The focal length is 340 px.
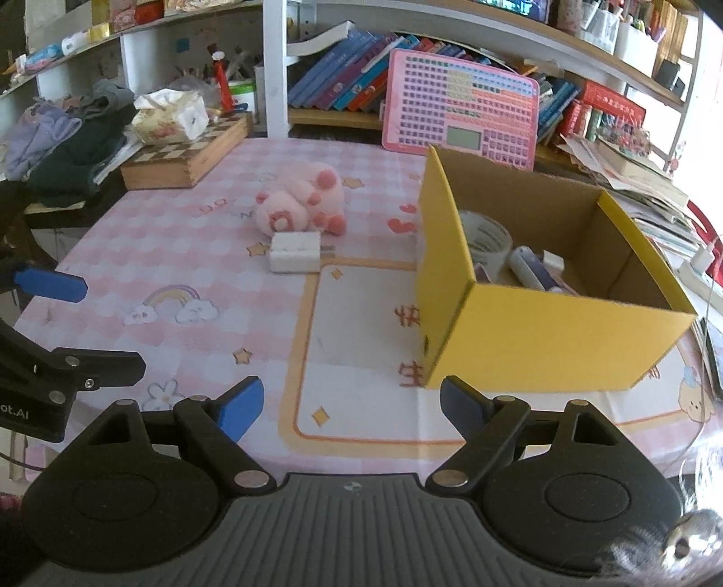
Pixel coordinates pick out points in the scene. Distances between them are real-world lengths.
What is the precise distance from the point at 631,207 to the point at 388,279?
51.5 cm

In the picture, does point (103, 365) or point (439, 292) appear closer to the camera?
point (103, 365)

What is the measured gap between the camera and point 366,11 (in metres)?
0.598

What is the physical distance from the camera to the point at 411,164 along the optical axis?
1.846 ft

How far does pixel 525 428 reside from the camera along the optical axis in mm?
76

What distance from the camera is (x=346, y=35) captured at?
19.84 inches

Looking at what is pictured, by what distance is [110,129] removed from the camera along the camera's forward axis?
466 mm

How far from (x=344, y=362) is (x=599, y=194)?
36.8 cm

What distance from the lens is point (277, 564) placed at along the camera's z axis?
3.6 centimetres

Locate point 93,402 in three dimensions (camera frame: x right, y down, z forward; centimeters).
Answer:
(-22.4, 8.8, 22.2)

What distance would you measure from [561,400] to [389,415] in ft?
0.528

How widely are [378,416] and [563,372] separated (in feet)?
0.511

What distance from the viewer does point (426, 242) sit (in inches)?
12.19

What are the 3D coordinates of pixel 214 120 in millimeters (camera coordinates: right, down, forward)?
(-275, -366, 575)

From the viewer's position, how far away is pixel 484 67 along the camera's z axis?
514mm

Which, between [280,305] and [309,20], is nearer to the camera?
[280,305]

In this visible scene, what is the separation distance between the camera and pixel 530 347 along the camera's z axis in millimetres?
211

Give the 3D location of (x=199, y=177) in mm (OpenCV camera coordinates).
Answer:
(-243, -199, 481)

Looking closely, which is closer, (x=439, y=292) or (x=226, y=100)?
(x=439, y=292)

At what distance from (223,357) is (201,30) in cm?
95.4

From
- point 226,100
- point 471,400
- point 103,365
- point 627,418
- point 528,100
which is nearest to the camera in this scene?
point 471,400

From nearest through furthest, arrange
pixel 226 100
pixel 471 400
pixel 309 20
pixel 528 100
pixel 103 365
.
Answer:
pixel 471 400, pixel 103 365, pixel 528 100, pixel 226 100, pixel 309 20

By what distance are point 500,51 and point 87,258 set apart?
0.943m
